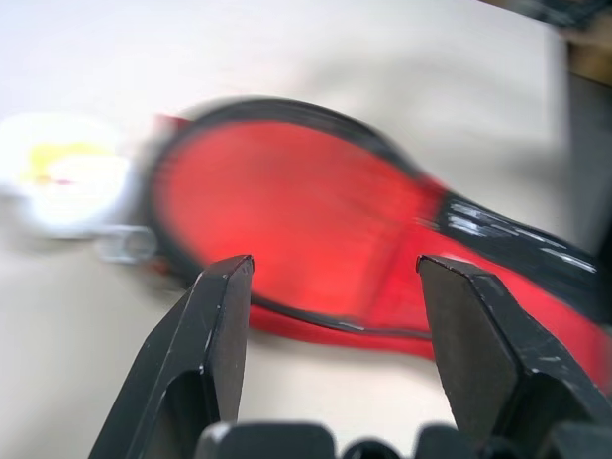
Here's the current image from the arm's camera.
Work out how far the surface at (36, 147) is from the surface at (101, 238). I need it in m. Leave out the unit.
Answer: 0.079
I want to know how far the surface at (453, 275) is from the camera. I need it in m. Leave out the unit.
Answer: 0.086
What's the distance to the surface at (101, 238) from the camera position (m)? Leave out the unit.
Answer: 0.199
